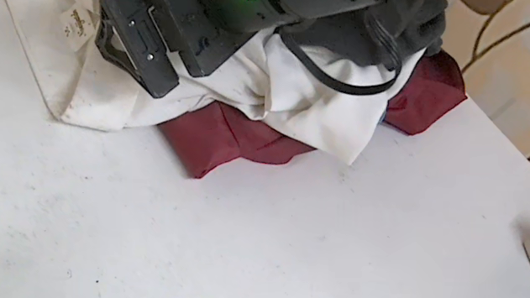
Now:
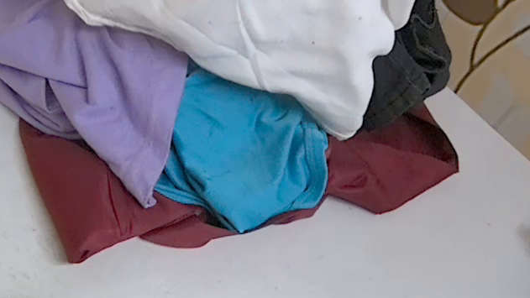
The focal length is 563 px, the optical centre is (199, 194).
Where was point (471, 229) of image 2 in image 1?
[467, 220]
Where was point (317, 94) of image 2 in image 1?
moved
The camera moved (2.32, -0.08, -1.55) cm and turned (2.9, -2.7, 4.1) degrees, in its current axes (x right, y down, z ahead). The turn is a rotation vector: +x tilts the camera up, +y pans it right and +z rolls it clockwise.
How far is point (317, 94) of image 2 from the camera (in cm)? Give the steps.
Same point in image 1: it moved, so can't triangulate
Depth by eye: about 39.9 cm
